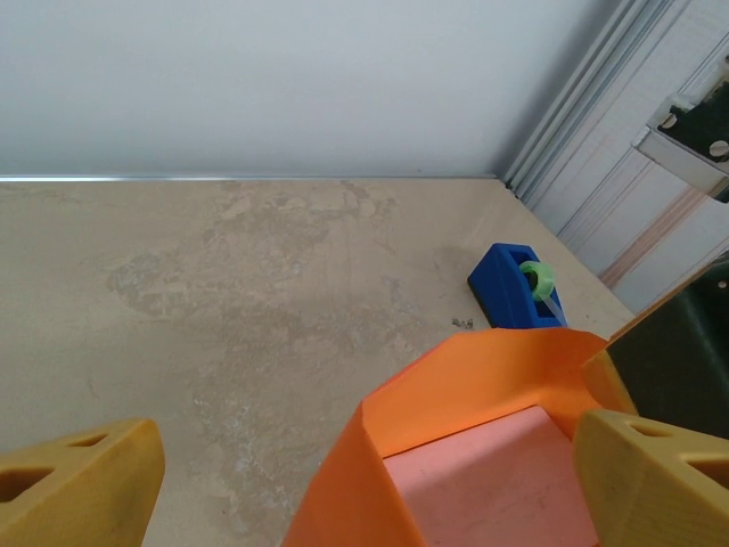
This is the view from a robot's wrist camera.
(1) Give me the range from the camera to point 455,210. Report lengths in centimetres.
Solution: around 68.7 cm
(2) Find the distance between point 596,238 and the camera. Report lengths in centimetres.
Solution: around 76.7 cm
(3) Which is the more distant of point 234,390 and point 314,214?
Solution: point 314,214
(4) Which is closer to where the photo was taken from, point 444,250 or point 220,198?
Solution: point 220,198
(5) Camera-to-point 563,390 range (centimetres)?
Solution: around 22.6 cm
